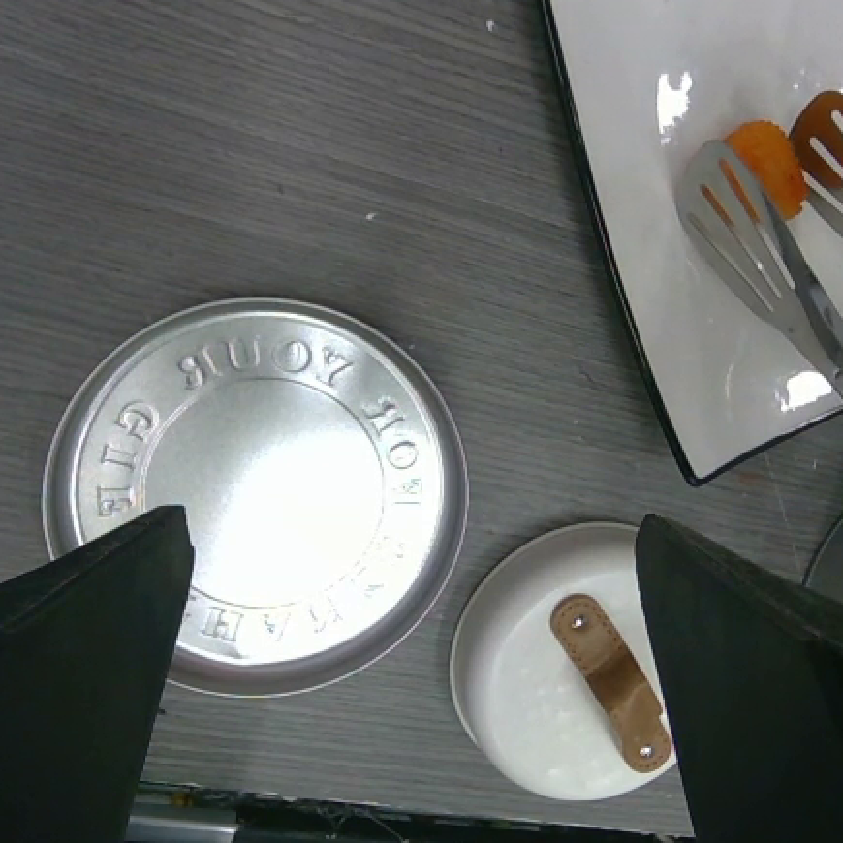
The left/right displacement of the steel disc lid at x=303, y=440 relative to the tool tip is 39 mm to the left.
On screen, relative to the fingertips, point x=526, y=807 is lower.
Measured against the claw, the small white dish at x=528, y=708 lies right.
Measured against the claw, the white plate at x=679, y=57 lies right.
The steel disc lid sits 262 mm from the camera.
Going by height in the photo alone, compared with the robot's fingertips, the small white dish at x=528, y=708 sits lower.
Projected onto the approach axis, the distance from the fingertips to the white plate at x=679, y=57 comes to 174 mm.
